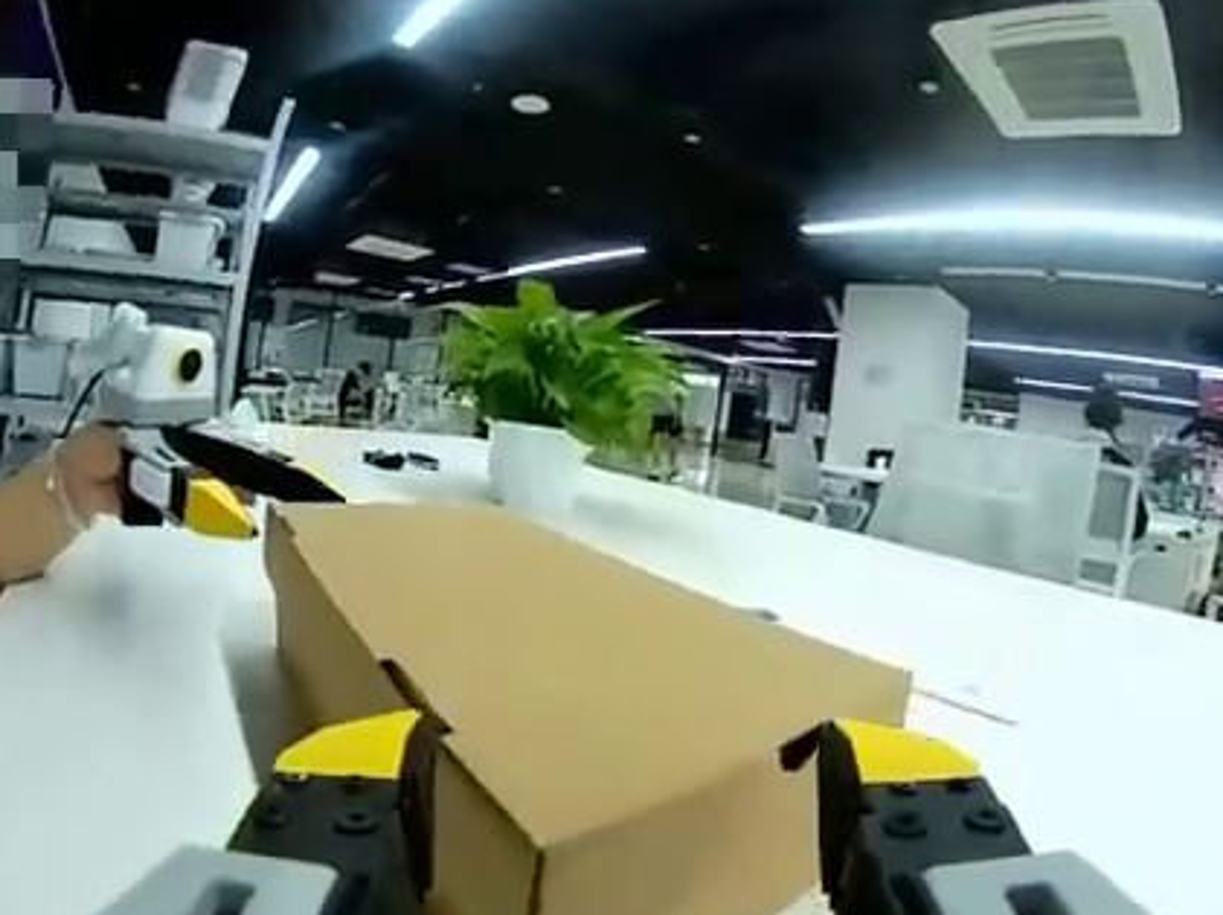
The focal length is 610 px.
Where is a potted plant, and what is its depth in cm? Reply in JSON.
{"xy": [565, 381], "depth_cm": 83.7}
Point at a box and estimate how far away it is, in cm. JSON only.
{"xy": [623, 829], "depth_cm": 10.0}
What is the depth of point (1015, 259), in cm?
382.6
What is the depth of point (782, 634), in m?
0.217
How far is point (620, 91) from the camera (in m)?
2.872
